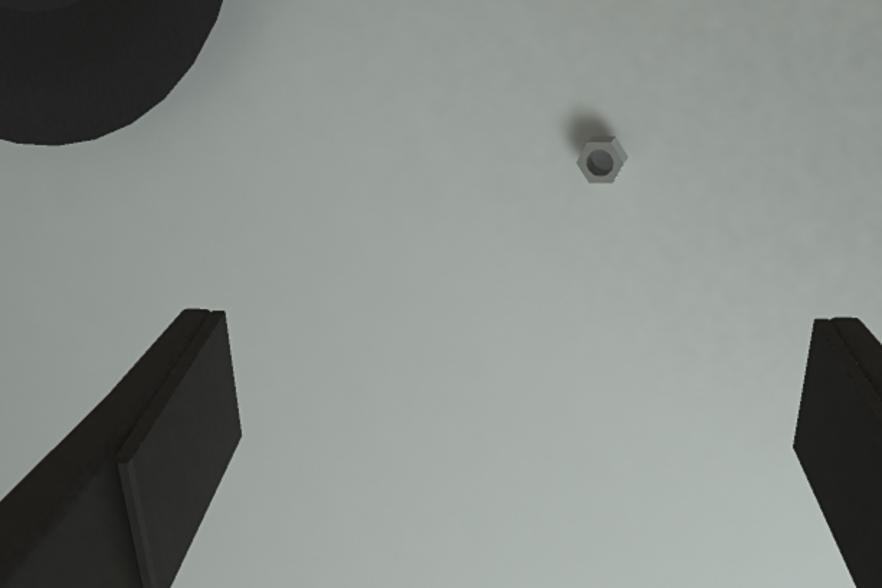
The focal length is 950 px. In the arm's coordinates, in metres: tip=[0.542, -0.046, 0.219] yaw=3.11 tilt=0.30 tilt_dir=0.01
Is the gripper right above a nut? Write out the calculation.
Nut: at (596, 171)
Where the gripper would land: (684, 107)
Error right in the image ≈ -0.024 m
Error up in the image ≈ -0.022 m
Image right, in the arm's axes = (cos(yaw), sin(yaw)) = (cos(3.11), sin(3.11)) = (-1.000, 0.032)
Image up, in the arm's axes = (-sin(yaw), cos(yaw)) = (-0.032, -1.000)
Move = error right × image right + error up × image up = -0.024 × (-1.000, 0.032) + (-0.022) × (-0.032, -1.000) = (0.025, 0.021) m
Goal = tip + move = (0.542, -0.046) + (0.025, 0.021) = (0.567, -0.025) m
Distance to move = √(0.025² + 0.021²) = 0.033 m
Lined up (within 0.02 m)? 0.033 ≥ 0.02, so no
